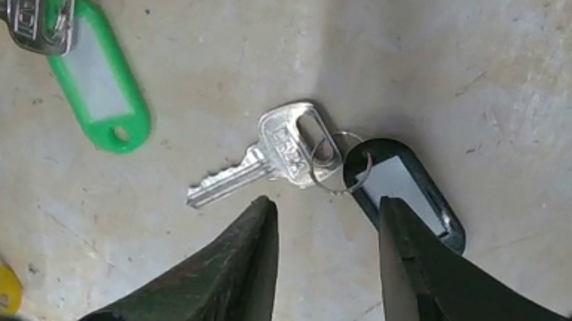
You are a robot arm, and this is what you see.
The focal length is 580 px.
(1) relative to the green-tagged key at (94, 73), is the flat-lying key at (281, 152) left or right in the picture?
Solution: right
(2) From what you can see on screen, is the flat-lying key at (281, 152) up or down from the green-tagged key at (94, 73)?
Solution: down
